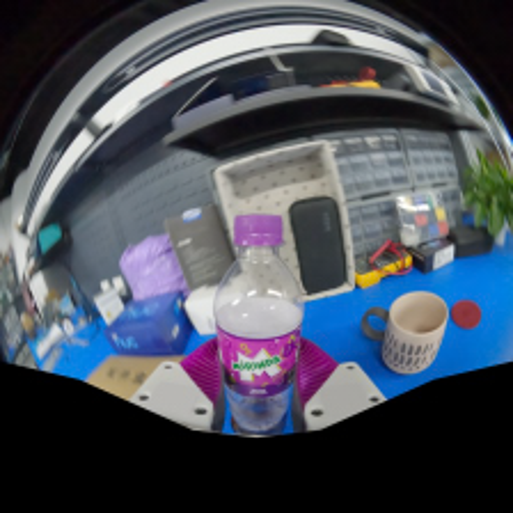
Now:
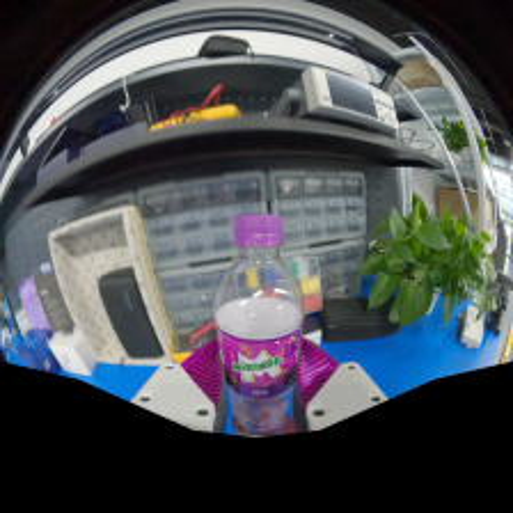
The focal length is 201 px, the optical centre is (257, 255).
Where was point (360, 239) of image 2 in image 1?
[456, 184]
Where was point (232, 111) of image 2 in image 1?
[373, 84]
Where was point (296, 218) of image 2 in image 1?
[421, 165]
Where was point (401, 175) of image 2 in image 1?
[463, 137]
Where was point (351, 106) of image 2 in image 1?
[437, 90]
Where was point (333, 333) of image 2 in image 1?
[460, 247]
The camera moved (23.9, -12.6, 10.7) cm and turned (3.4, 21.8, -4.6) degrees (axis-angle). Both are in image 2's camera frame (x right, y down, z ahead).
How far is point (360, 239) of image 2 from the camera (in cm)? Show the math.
In image 1: (456, 184)
Lens distortion: too large to triangulate
Estimated depth ≈ 51.4 cm
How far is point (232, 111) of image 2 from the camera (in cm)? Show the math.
In image 1: (373, 84)
Lens distortion: too large to triangulate
Estimated depth ≈ 27.8 cm
